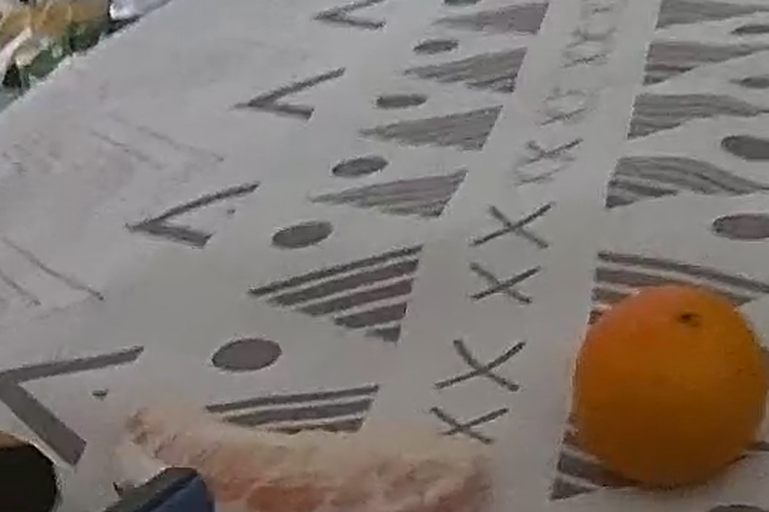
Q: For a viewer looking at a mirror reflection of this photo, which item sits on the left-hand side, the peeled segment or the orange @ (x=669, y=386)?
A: the orange
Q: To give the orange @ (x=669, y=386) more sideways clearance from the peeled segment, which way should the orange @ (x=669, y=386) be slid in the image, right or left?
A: right
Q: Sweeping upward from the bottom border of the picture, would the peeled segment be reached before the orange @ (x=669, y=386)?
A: yes
